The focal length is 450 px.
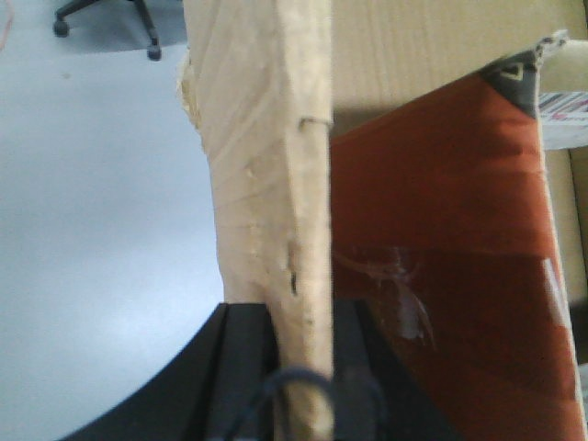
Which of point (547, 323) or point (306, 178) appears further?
point (547, 323)

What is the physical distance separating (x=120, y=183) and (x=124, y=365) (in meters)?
0.441

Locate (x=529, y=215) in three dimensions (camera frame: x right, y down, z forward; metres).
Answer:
(0.075, 0.005, 0.139)

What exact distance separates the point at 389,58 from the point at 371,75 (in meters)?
0.018

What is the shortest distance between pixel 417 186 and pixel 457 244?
0.028 metres

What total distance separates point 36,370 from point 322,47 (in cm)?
123.0

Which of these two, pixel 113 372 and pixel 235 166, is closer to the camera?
pixel 235 166

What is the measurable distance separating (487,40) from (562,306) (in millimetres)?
221

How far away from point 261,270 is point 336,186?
5.86 inches

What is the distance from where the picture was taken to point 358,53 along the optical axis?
28.5 cm

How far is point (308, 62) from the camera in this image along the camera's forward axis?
87mm

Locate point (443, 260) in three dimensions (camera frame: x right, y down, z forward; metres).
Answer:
(0.064, 0.024, 0.182)

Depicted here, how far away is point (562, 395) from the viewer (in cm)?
14.0

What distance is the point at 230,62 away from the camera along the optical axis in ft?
0.436

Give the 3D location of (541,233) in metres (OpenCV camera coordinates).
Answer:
(0.078, 0.010, 0.139)

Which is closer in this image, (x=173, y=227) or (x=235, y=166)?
(x=235, y=166)

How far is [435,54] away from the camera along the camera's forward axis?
0.296 m

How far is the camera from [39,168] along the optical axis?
1.135 meters

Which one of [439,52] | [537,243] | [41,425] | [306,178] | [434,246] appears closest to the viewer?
[306,178]

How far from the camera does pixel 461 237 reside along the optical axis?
0.167 metres

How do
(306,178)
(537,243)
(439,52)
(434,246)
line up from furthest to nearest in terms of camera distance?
(439,52), (434,246), (537,243), (306,178)

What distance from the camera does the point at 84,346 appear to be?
109.0 centimetres

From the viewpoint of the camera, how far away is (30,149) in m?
1.127
